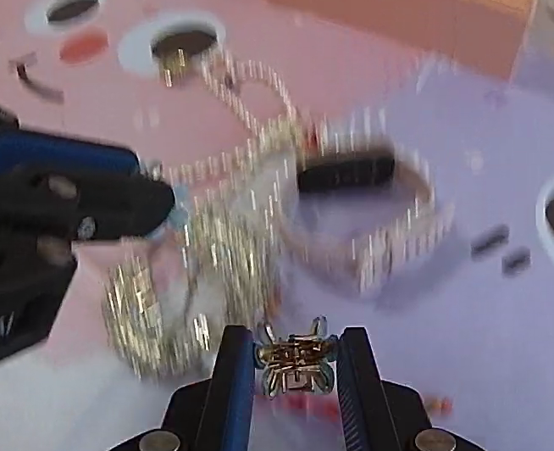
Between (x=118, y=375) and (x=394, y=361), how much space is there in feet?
0.353

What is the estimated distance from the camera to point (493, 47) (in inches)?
10.29

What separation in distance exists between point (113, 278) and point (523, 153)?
0.682 feet

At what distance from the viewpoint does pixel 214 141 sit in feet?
0.845

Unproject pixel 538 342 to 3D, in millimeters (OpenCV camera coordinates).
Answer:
(106, 48, 189)

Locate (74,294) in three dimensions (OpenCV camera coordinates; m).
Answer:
(-0.088, 0.030, 0.213)

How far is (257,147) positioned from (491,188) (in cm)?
11.5

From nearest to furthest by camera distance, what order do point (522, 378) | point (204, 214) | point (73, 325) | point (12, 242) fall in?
point (12, 242) < point (522, 378) < point (73, 325) < point (204, 214)

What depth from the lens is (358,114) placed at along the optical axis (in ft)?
0.862

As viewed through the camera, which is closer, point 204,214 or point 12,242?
point 12,242

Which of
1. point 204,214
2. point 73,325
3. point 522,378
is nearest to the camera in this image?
point 522,378

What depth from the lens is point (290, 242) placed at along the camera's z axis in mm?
219

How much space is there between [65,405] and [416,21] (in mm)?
267

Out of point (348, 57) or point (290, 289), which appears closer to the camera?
point (290, 289)

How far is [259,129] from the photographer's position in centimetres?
25.9

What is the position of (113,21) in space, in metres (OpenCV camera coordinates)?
(-0.113, -0.140, 0.327)

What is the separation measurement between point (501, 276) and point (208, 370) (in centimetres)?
12.7

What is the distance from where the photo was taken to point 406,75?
279mm

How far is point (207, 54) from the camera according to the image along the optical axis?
298 millimetres

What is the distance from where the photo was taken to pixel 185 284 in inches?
8.40

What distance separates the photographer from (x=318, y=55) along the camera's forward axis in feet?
0.955

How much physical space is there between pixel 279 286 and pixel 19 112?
0.195 m
